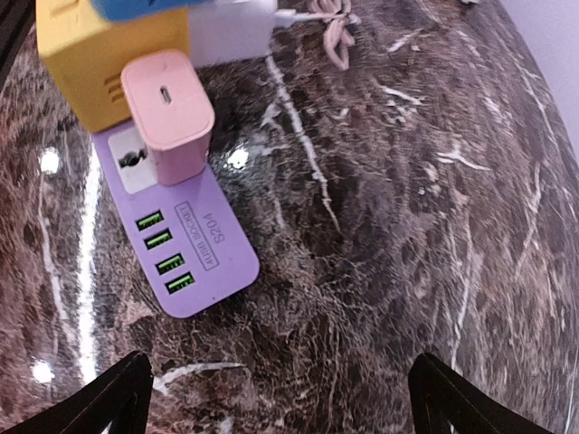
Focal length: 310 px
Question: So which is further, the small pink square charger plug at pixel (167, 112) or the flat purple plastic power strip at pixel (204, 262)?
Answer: the flat purple plastic power strip

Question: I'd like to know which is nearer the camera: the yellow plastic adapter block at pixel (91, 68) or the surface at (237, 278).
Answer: the yellow plastic adapter block at pixel (91, 68)

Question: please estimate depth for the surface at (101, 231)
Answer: 0.151 m

